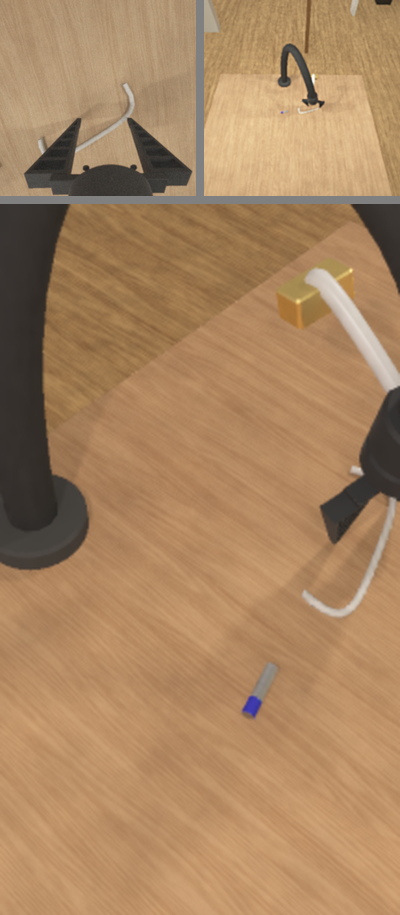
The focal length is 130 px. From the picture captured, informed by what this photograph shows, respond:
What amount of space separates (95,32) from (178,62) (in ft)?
0.415

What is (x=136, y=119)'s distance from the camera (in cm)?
20.4

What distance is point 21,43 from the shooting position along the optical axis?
0.554 feet

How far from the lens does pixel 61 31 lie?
171 mm

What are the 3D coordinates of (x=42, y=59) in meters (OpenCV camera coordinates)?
(-0.071, -0.050, 0.174)

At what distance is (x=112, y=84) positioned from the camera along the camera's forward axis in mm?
190

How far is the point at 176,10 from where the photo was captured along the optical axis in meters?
0.180

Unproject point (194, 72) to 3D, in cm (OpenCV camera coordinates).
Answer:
(14.5, -3.8, 19.9)

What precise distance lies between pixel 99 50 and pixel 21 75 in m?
0.106

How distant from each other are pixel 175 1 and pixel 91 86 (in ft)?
0.519

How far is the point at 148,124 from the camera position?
0.207 metres

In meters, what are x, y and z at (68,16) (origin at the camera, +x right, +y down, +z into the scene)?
(-0.037, -0.101, 0.168)

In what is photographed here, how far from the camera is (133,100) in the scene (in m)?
0.191

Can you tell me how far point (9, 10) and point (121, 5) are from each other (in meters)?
0.135

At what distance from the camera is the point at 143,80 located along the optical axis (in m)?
0.193

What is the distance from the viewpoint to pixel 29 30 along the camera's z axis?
167mm

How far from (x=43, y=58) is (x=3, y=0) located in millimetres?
74
